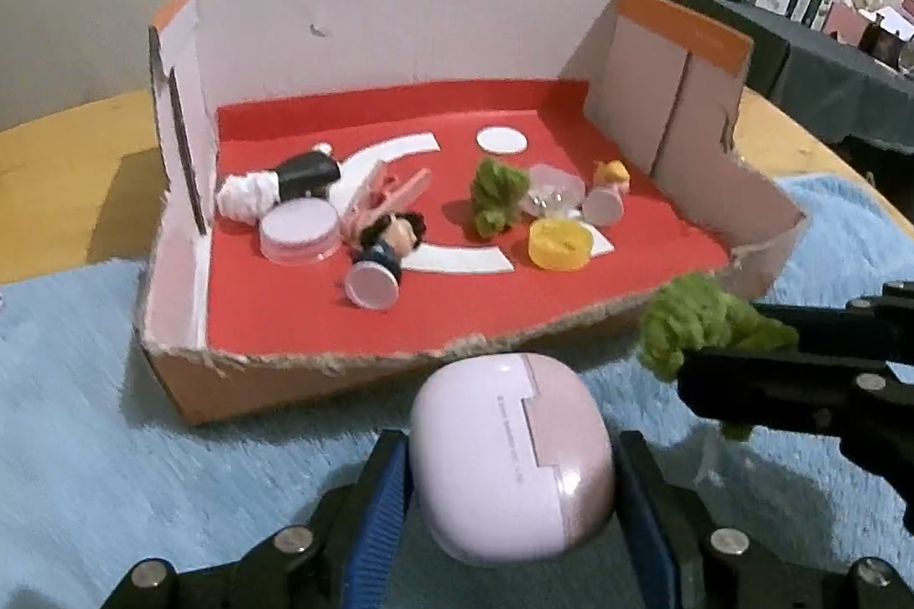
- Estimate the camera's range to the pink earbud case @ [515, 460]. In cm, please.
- 10.4cm
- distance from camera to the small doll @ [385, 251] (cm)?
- 20.3cm
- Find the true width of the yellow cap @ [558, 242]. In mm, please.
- 32mm
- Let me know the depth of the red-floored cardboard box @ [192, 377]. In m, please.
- 0.134m
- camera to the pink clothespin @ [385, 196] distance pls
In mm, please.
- 242mm
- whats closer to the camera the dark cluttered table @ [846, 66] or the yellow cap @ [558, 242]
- the yellow cap
